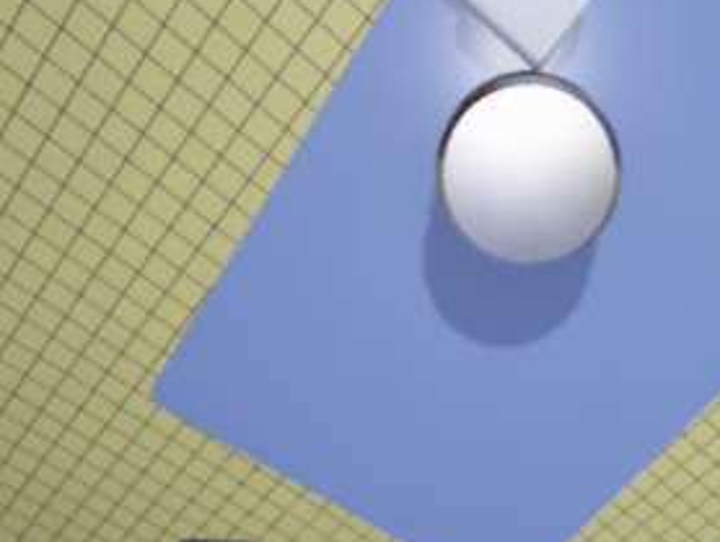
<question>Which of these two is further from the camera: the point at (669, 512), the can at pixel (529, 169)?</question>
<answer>the point at (669, 512)</answer>
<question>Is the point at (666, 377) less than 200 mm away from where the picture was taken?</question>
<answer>no</answer>
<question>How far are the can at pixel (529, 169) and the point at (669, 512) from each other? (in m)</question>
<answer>0.241 m</answer>
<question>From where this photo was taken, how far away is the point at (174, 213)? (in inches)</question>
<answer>15.8 in</answer>
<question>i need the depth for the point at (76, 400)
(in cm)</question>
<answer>45.1 cm</answer>
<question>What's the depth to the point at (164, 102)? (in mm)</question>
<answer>384 mm</answer>
